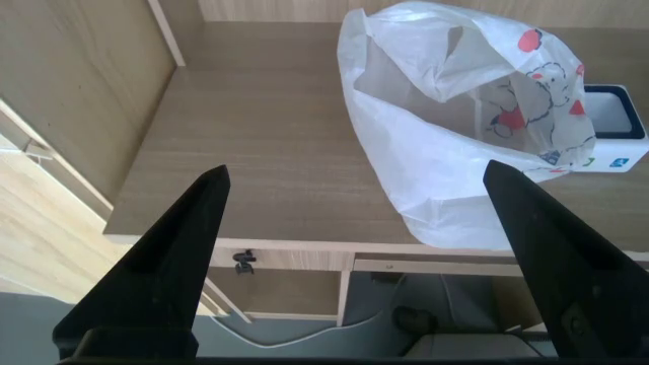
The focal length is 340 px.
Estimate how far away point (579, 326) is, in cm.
8.2
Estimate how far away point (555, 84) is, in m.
0.402
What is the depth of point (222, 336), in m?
1.006
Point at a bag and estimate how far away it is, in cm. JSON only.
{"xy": [462, 80], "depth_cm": 46.1}
